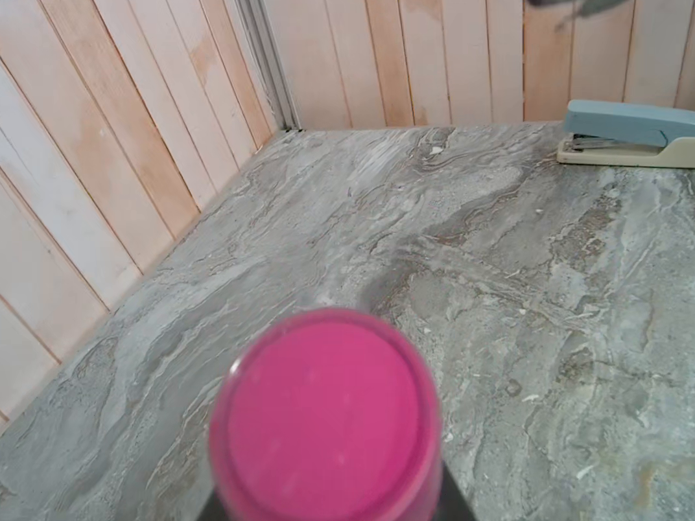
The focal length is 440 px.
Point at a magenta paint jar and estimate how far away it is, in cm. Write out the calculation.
Pixel: (324, 422)
Edges: (209, 446), (439, 446)
Size in the image = 439 - 209 = 230 px
True size: about 3.2 cm
Distance = focal length * true size / size in the image = 440 * 3.2 / 230 = 6.1 cm
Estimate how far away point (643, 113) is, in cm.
46.4
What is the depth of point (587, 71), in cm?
62.0
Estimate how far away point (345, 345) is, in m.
0.070
